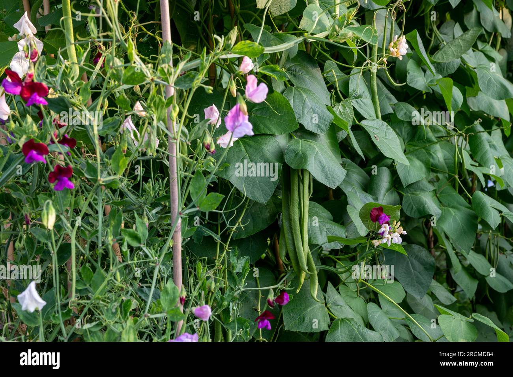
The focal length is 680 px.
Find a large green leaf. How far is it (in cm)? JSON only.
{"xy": [256, 172], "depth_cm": 124.2}
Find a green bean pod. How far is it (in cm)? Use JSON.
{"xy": [297, 221], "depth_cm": 124.3}
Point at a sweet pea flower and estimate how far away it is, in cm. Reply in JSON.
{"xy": [238, 122], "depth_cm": 95.2}
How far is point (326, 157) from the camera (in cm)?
127.0
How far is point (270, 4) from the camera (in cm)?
123.5
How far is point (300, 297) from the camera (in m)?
1.339
